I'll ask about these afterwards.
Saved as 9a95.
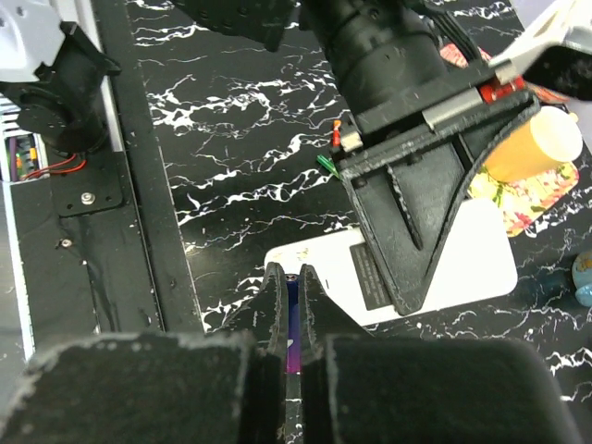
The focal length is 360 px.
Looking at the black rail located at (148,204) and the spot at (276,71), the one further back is the spot at (276,71).
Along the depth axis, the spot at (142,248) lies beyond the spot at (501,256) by 9 inches.
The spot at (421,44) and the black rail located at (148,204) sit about 14 inches from each other.
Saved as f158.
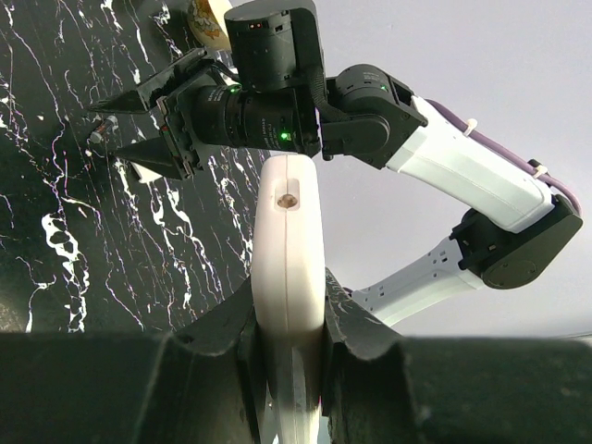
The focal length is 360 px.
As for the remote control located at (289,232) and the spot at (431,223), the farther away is the spot at (431,223).
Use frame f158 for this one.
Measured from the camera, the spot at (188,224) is 19 inches away.
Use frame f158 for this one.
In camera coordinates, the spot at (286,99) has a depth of 12 inches.
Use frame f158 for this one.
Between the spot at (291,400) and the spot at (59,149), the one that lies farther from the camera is the spot at (59,149).
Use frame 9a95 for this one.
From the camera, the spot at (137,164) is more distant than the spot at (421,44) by 10 inches.
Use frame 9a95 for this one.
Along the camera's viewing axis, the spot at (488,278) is 7 inches out.
